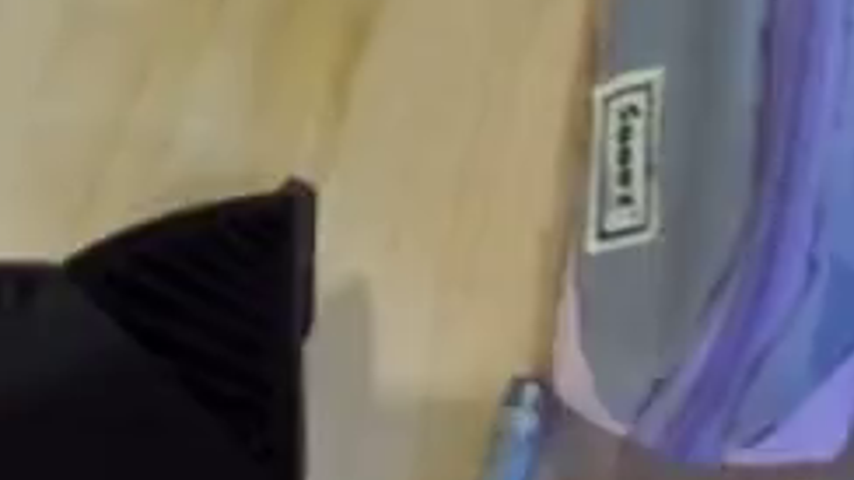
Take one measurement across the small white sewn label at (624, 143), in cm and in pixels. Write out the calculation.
Real size ≈ 4.0 cm
Edges: (622, 247), (626, 76)
Size in pixels = √((626 − 622)² + (247 − 76)²) = 171 px
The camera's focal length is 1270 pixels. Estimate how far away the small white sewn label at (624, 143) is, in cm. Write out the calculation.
Distance = focal length × real size / size in pixels = 1270 × 4.0 / 171 = 29.7 cm
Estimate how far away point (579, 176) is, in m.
0.340
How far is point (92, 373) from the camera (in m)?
0.126
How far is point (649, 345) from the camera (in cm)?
26.7
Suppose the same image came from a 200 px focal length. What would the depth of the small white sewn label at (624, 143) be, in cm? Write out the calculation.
Distance = focal length × real size / size in pixels = 200 × 4.0 / 171 = 4.7 cm
